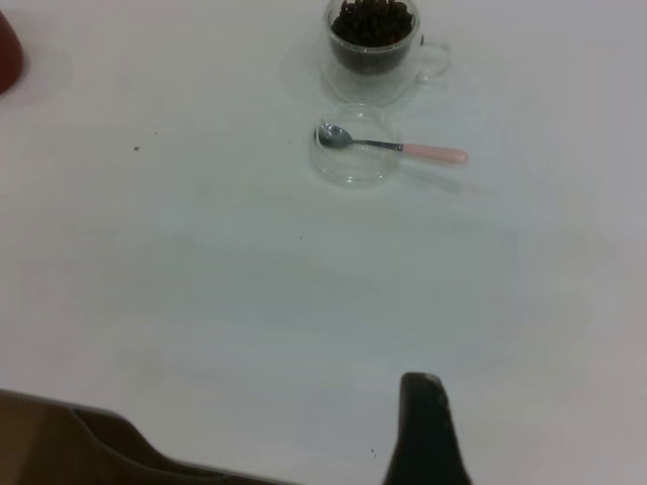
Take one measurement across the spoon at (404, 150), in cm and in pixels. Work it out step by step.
Physical size ≈ 14.5 cm
Opposite edges: (316, 133), (464, 162)
Apparent size = sqrt((464 - 316)^2 + (162 - 133)^2) = 151 px
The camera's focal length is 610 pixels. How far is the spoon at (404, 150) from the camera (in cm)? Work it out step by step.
Distance = focal length * physical size / apparent size = 610 * 14.5 / 151 = 58.6 cm
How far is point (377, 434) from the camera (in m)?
0.463
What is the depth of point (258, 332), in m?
0.508
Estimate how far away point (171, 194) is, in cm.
58.1
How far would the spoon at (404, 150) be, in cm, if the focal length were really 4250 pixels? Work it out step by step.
Distance = focal length * physical size / apparent size = 4250 * 14.5 / 151 = 408.1 cm
